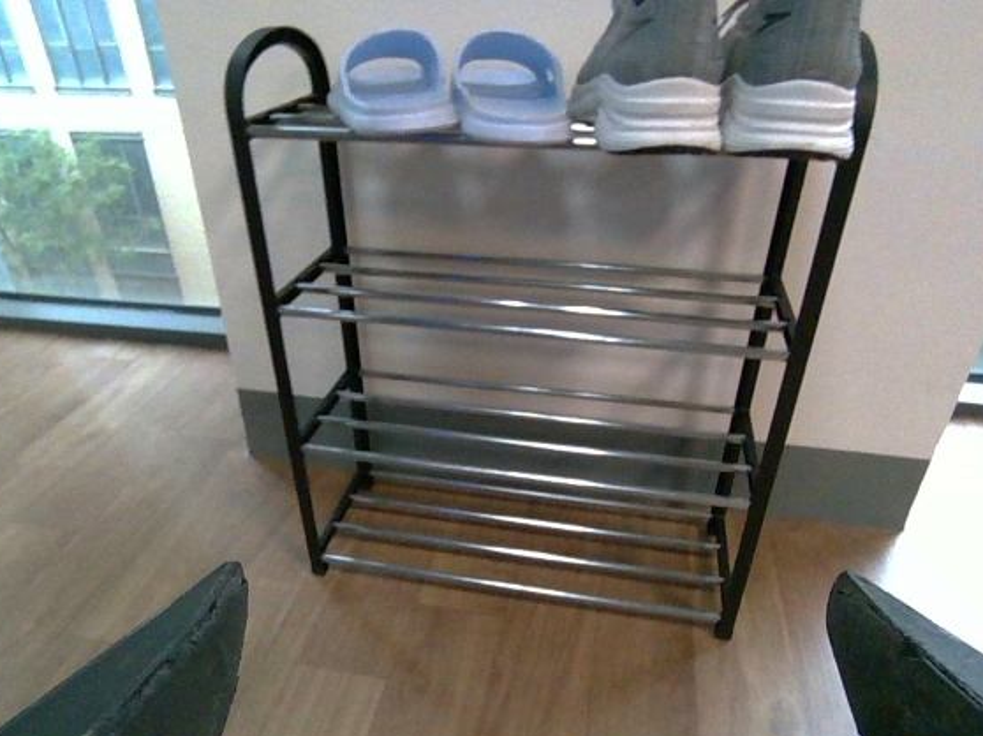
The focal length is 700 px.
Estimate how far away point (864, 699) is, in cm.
8.9
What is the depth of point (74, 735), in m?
0.065
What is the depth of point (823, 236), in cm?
49.2
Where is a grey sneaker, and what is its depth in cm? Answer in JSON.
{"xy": [647, 87], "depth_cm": 46.0}
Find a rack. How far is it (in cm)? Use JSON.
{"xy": [647, 553], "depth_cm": 85.4}
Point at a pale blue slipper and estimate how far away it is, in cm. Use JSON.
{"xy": [388, 92], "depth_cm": 55.9}
